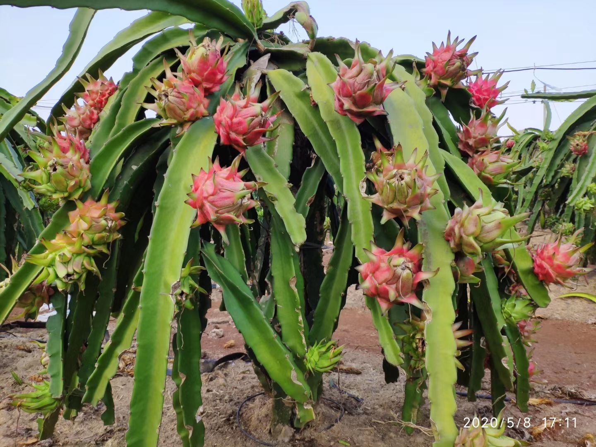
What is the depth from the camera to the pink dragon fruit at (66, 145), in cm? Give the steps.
Edge pixels: (54, 138), (89, 153)
Real span across the view ~ 8.7 cm
Span in pixels = sqrt((89 - 54)**2 + (153 - 138)**2) = 38 px
Focal length ~ 420 px
Distance = focal length * real span / span in pixels = 420 * 8.7 / 38 = 96.2 cm
